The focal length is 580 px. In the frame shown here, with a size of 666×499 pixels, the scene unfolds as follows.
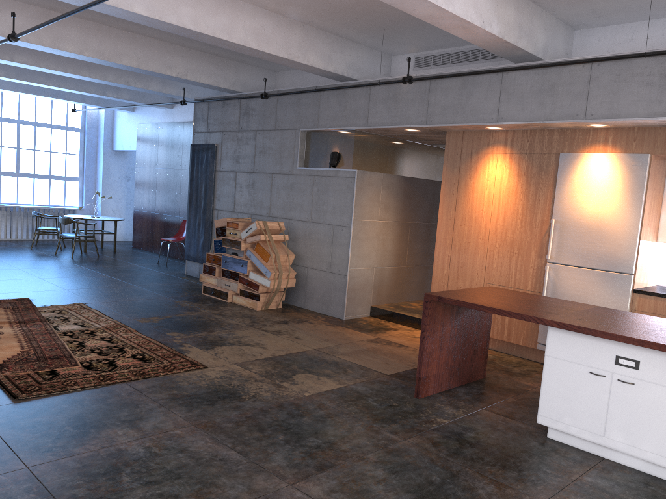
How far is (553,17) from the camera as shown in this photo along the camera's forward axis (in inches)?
256

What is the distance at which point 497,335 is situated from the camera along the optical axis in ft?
23.4

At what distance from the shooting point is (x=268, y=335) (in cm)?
701

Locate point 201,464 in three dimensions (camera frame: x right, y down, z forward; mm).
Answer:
(-984, 1276, 3632)

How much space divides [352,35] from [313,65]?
28.5 inches

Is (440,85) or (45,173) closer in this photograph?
(440,85)

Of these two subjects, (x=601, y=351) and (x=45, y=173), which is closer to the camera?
(x=601, y=351)

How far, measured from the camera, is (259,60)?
392 inches

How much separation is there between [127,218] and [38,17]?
8950mm

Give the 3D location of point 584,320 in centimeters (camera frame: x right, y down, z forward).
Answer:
(173, 45, 440)

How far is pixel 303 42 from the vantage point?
763cm

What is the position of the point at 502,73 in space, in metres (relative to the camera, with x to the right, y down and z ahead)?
(1.62, -2.12, 6.46)

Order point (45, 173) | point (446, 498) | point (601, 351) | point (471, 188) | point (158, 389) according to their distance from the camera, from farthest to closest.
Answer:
1. point (45, 173)
2. point (471, 188)
3. point (158, 389)
4. point (601, 351)
5. point (446, 498)

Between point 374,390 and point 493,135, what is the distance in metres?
3.62

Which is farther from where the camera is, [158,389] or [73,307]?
[73,307]

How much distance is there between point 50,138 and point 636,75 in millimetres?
14378

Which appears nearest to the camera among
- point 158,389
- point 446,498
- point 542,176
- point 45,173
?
point 446,498

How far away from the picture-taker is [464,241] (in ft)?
24.3

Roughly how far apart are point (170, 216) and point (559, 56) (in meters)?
9.73

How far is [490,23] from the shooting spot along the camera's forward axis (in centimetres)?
563

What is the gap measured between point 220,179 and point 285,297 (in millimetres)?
2699

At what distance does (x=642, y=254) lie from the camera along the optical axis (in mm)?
6065

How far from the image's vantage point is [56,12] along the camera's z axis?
800cm
